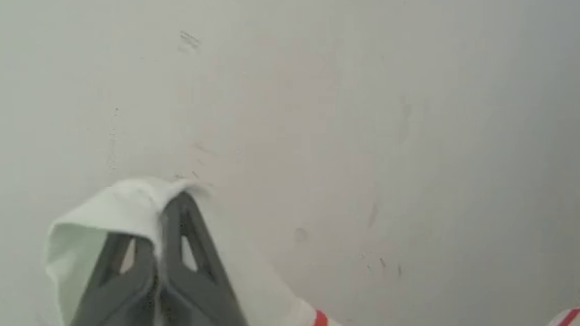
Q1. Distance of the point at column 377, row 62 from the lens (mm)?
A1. 362

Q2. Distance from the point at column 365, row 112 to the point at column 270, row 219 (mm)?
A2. 100

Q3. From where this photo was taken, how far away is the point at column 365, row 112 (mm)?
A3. 373

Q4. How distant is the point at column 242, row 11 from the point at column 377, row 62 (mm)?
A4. 103

